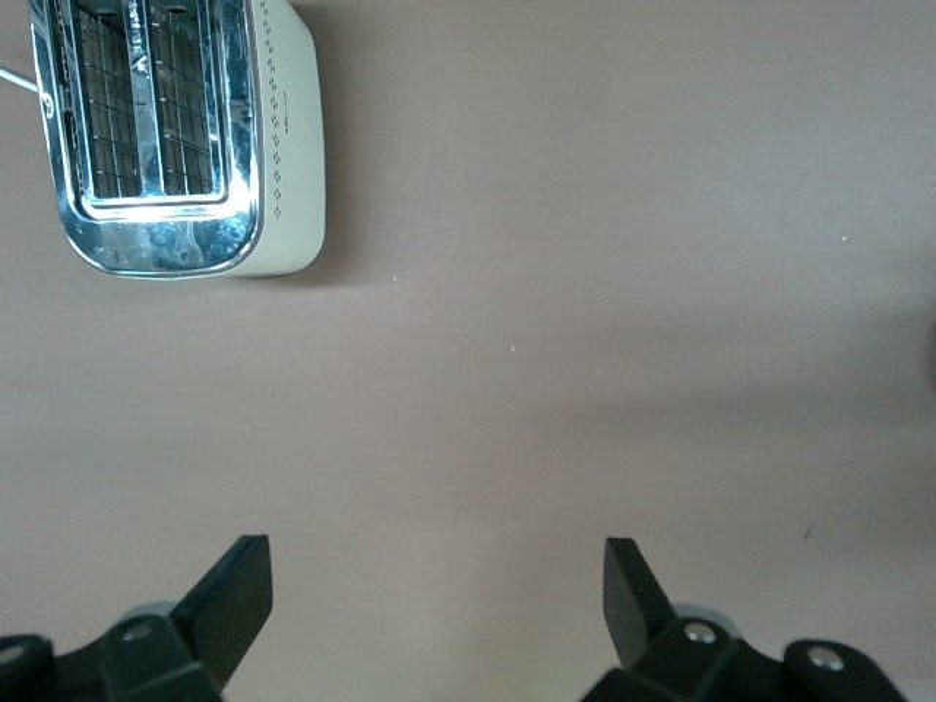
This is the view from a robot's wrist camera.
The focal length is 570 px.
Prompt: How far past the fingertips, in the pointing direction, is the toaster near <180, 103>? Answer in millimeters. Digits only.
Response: 278

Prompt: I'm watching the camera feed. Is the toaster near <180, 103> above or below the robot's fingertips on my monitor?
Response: above

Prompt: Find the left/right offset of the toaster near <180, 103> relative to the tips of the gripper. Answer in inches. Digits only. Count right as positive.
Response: -8.2

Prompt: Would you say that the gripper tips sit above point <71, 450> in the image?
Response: no

